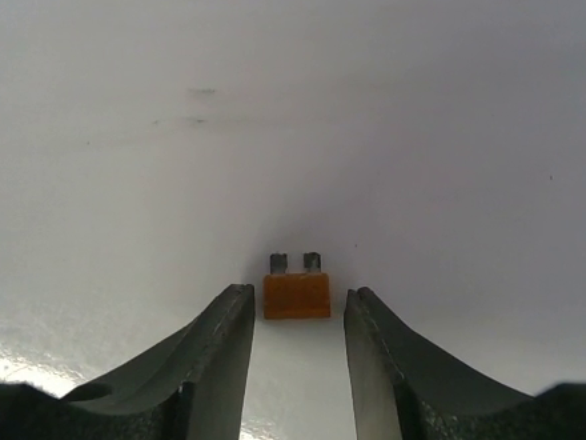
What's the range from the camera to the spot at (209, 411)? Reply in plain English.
Measured from the camera, the spot at (209, 411) is 8.0 centimetres away.
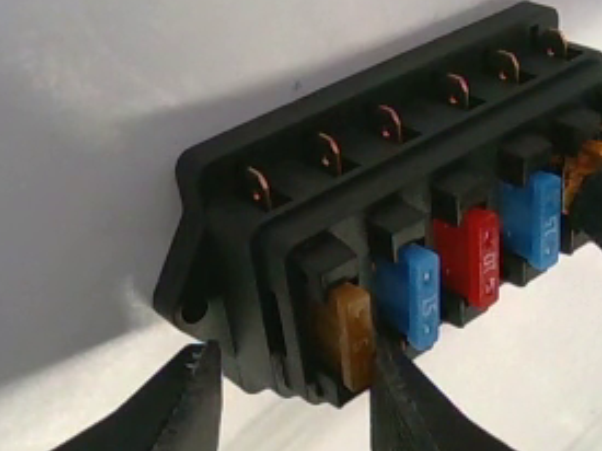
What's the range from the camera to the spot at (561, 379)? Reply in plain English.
Measured from the camera, the spot at (561, 379) is 26.9 centimetres away.
